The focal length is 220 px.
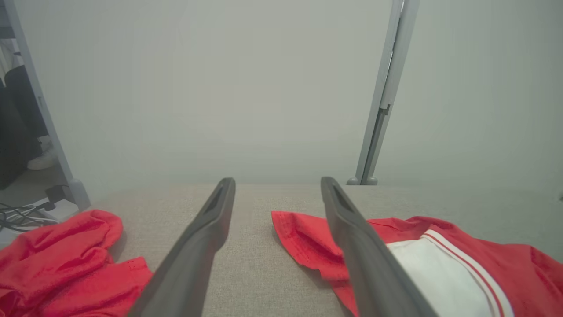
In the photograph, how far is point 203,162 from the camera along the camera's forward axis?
0.709 meters

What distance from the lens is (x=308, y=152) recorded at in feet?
2.393

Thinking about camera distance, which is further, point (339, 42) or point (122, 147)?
point (122, 147)

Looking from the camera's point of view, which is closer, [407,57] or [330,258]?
[330,258]

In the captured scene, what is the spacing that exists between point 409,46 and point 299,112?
37.0 cm

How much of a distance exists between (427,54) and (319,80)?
13.05 inches

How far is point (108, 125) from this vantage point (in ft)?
2.065

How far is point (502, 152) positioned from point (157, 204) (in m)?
1.136

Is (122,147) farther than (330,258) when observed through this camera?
Yes

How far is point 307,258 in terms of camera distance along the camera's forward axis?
273 mm

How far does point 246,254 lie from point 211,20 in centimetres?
57.5

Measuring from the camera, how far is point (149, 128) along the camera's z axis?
2.120ft

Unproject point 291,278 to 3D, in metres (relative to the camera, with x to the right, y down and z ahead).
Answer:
(0.013, 0.130, 0.256)

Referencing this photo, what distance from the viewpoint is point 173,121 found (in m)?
0.644

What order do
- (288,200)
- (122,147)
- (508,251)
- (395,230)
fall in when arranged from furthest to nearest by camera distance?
(122,147) > (288,200) > (395,230) > (508,251)

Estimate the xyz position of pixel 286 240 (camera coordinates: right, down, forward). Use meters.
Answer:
(0.008, 0.098, 0.294)

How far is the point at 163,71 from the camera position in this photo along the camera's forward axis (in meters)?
0.584

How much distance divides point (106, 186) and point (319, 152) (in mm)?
732

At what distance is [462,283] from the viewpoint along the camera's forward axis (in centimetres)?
19.1

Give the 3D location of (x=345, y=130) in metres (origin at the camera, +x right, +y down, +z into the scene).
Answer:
(0.213, -0.124, 0.710)

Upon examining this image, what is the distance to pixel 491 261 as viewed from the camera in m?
0.207

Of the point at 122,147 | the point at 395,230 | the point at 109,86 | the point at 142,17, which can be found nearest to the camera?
the point at 395,230

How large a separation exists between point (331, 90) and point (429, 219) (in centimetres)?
47.8
